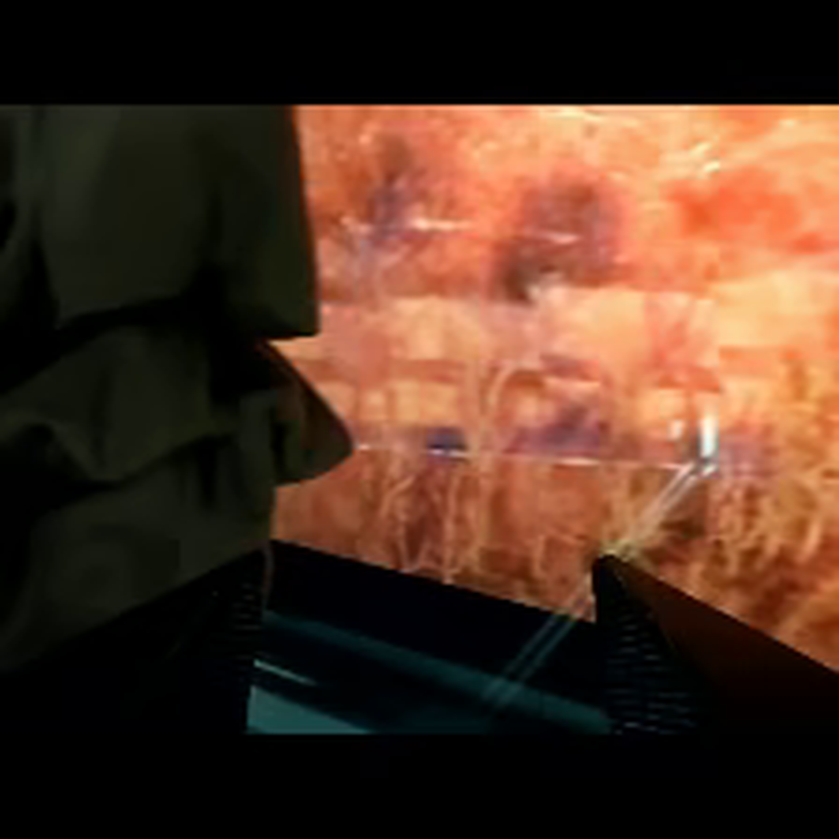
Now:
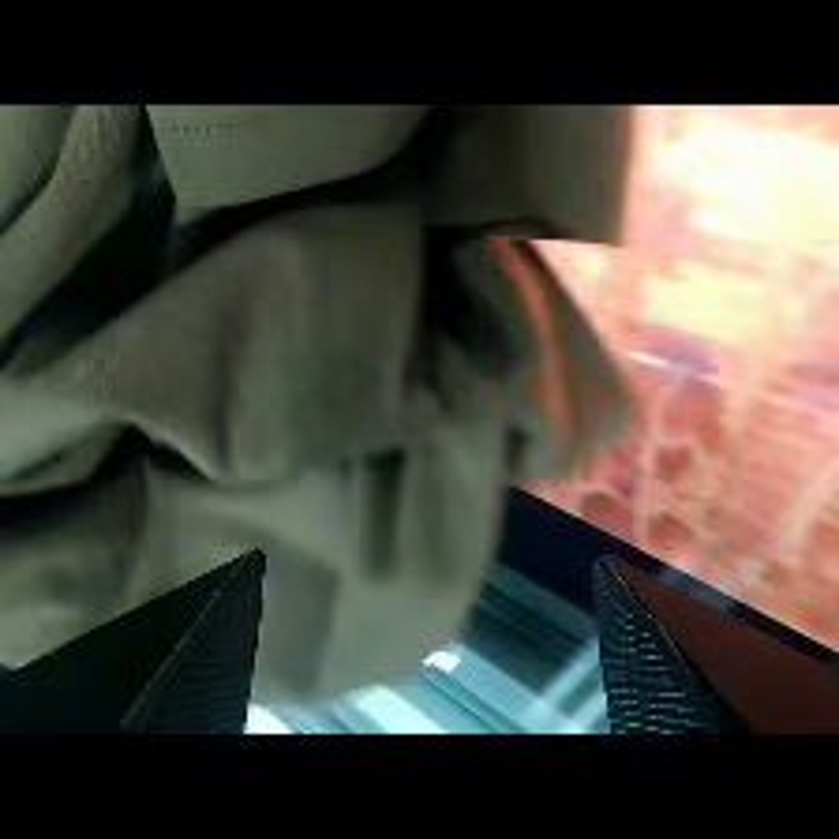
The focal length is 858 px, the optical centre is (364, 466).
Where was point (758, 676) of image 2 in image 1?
on the gripper
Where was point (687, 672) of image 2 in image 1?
on the gripper
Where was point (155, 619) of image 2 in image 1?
on the gripper
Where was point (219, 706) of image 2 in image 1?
moved
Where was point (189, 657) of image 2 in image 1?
on the gripper
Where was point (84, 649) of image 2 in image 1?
on the gripper
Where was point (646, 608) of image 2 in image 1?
on the gripper
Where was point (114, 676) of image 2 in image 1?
on the gripper
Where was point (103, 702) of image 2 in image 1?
on the gripper
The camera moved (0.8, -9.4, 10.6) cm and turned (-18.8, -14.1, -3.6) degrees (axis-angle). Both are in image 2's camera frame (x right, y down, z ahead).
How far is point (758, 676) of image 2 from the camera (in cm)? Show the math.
Match in image 1: it moves with the camera, so can't triangulate
Estimated depth ≈ 11.9 cm
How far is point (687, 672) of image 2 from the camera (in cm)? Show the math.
Match in image 1: it moves with the camera, so can't triangulate
Estimated depth ≈ 13.9 cm
